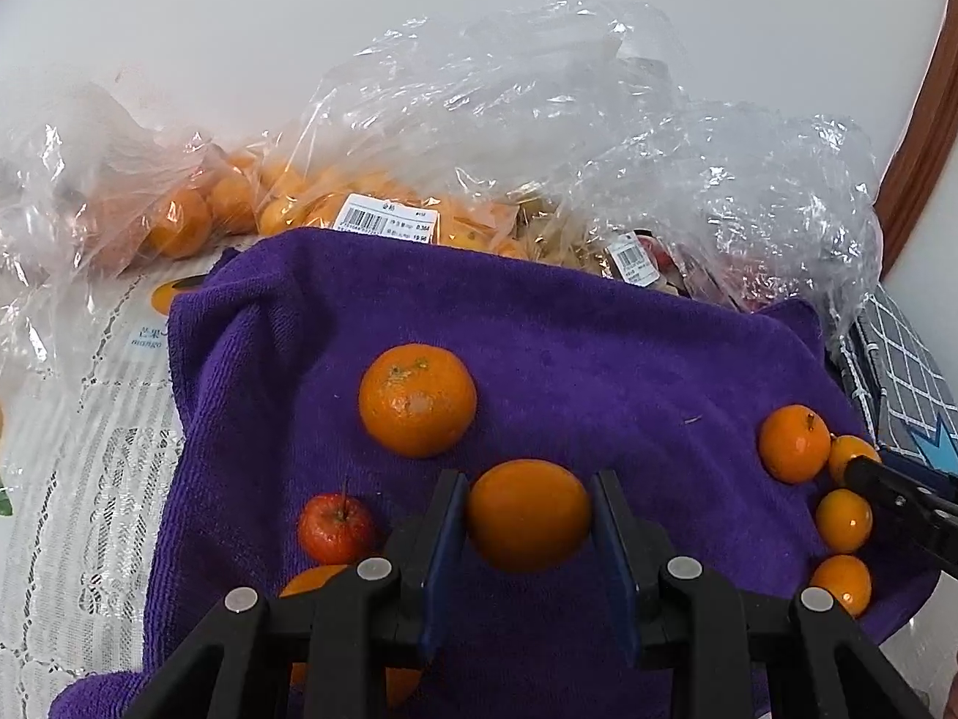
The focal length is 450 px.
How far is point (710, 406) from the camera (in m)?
0.236
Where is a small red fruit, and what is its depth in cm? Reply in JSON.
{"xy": [337, 530], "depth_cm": 11.1}
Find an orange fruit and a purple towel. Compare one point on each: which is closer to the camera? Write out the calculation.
Orange fruit: pixel (528, 513), depth ≈ 10.4 cm
Purple towel: pixel (593, 374), depth ≈ 23.0 cm
Comparison: 10.4 < 23.0
Closer to the camera: orange fruit
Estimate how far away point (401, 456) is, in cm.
15.3
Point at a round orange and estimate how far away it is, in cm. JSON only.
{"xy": [792, 437], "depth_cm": 20.0}
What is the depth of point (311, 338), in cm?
17.4
